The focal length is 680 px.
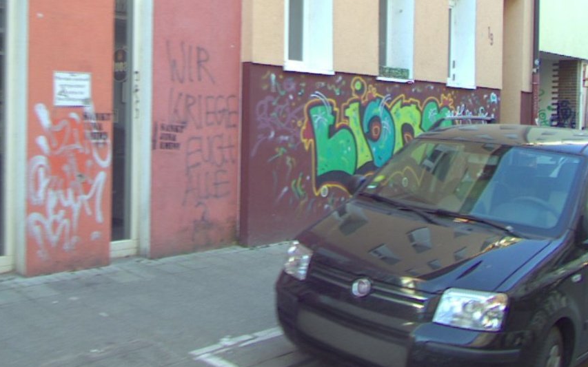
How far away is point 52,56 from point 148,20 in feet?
4.13

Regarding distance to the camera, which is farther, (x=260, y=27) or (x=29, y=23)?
(x=260, y=27)

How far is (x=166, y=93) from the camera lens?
670 centimetres

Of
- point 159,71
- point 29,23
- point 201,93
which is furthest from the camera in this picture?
point 201,93

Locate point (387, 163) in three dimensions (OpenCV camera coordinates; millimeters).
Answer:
(636, -144, 5159)

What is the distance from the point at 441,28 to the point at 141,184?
595 cm

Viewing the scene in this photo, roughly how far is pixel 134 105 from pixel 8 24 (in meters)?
1.62

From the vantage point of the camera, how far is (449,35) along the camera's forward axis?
1104cm

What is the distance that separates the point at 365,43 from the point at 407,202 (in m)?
4.98

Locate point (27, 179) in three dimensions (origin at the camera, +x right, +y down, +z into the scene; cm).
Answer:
(-225, -2, 553)

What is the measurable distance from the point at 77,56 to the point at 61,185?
1.13 m

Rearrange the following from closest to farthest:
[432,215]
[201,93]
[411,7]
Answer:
[432,215] → [201,93] → [411,7]

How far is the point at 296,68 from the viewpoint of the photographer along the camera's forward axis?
8136 mm

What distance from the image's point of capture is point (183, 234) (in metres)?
7.01

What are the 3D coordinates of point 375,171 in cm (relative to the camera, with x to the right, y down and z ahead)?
(55, -9, 514)

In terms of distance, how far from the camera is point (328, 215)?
15.1 feet

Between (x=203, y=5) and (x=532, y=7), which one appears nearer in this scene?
(x=203, y=5)

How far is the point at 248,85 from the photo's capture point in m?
7.56

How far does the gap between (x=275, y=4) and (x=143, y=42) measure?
1.78 m

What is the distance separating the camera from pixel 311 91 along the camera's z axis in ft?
27.4

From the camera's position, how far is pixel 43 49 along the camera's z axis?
5539 mm

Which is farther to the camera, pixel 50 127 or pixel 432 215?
pixel 50 127

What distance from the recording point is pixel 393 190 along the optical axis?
4.83 m
